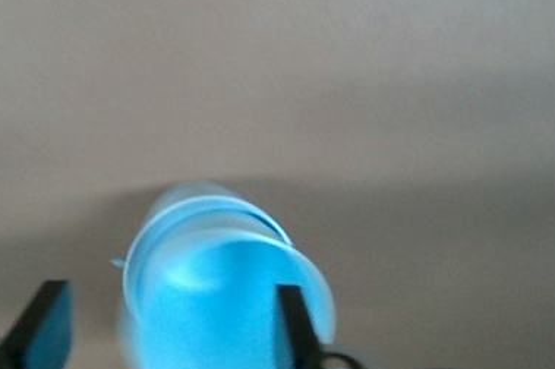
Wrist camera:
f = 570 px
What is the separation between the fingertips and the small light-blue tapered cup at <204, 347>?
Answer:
3.6 inches
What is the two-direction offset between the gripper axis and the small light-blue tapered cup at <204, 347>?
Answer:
0.4 inches to the right, 1.8 inches down
